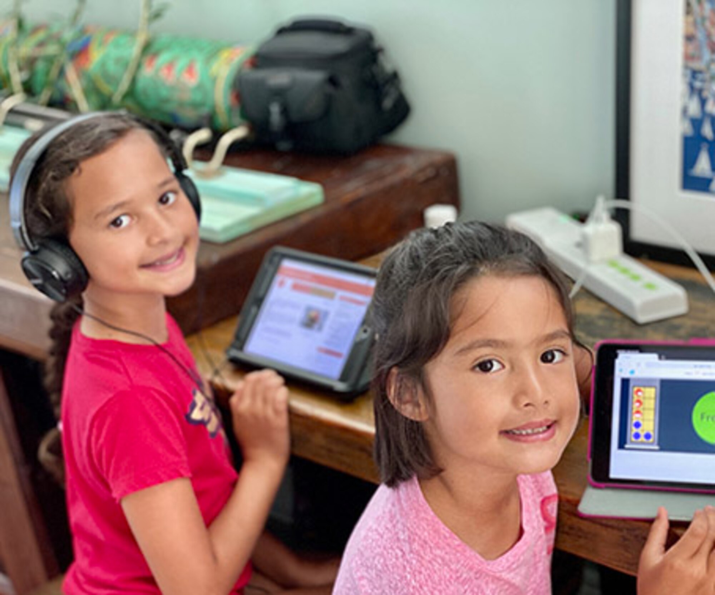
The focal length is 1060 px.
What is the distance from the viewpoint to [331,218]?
66.9 inches

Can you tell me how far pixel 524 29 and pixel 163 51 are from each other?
2.56 ft

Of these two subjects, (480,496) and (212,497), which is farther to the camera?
(212,497)

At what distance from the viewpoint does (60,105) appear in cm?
238

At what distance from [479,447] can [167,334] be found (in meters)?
0.54

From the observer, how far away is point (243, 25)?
219 cm

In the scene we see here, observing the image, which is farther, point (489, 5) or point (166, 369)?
point (489, 5)

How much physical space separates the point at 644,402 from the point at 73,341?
0.70 meters

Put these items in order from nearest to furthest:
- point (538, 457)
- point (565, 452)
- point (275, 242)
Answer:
1. point (538, 457)
2. point (565, 452)
3. point (275, 242)

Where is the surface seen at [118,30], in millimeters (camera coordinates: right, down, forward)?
(-525, -588, 2340)

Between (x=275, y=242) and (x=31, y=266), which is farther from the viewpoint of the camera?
(x=275, y=242)

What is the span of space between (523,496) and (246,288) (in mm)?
640

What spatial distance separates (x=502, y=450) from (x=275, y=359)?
1.68 ft

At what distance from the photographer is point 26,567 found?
1.98 metres

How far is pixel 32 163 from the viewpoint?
123 centimetres

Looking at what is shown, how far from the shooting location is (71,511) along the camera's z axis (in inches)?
53.4

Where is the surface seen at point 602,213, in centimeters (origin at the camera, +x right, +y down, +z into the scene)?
(36, -12, 155)

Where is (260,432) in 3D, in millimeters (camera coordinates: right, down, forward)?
(-125, 173, 1362)

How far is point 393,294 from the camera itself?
100 cm

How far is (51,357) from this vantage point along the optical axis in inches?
58.9

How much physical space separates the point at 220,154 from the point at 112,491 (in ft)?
2.58

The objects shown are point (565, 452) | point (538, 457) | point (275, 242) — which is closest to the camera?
point (538, 457)

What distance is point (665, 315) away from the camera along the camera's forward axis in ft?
4.66
